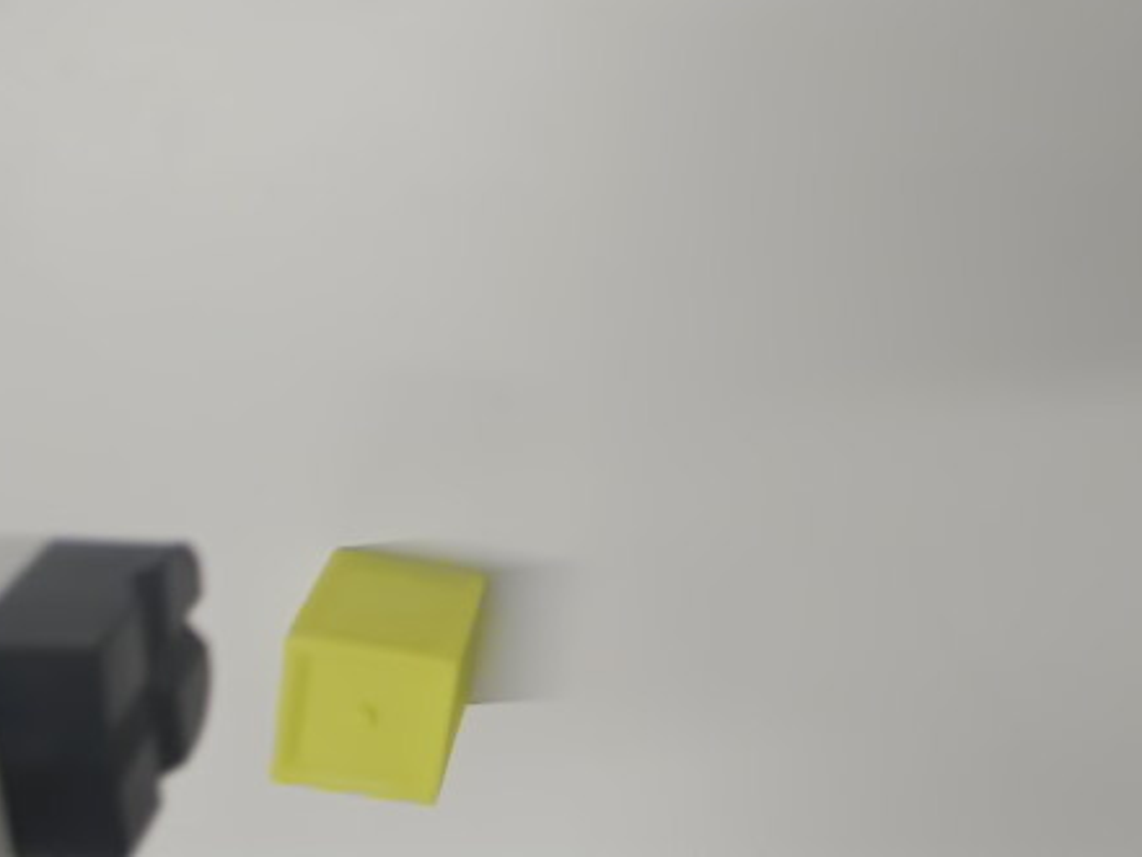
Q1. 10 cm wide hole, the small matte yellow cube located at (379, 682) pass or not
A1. Yes.

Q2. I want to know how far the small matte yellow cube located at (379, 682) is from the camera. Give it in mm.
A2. About 411 mm.

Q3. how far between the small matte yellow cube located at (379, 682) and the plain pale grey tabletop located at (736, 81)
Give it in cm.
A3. About 21.9 cm.

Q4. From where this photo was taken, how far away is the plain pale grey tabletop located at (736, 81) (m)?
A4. About 0.420 m.

